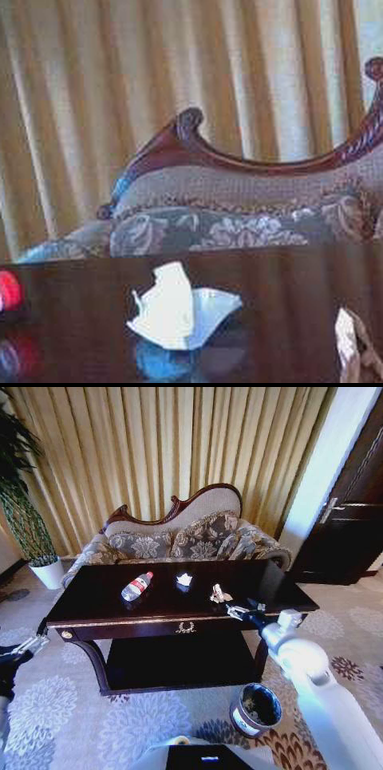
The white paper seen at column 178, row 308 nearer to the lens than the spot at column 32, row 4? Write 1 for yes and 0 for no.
1
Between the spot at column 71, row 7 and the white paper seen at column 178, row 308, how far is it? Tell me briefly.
2.30 metres or so.
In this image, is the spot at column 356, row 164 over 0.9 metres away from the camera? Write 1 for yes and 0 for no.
1
